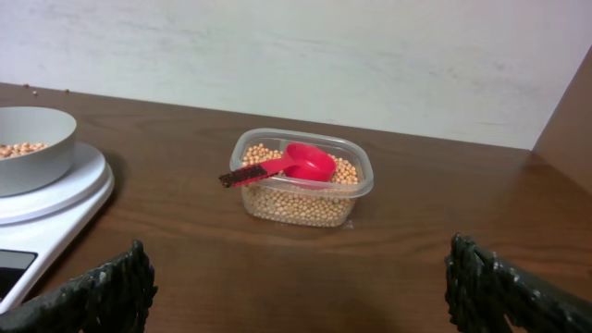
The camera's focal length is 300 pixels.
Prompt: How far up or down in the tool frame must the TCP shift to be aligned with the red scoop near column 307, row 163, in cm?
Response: Down 7.3 cm.

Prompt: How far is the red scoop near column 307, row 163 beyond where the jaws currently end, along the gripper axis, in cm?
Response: 24.8 cm.

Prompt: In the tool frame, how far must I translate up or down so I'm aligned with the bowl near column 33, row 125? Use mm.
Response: Down 26 mm.

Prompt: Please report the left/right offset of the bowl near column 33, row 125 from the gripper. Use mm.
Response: Left 289 mm.

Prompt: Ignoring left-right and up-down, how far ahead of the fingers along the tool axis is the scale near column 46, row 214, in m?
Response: 0.161 m.

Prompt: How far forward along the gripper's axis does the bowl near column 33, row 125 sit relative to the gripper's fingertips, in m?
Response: 0.243 m.

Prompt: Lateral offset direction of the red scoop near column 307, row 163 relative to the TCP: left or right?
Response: Right.

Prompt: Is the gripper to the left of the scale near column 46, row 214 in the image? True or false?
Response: False.

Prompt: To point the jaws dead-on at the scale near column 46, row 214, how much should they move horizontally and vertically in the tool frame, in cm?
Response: Left 23.3 cm; down 8.7 cm.

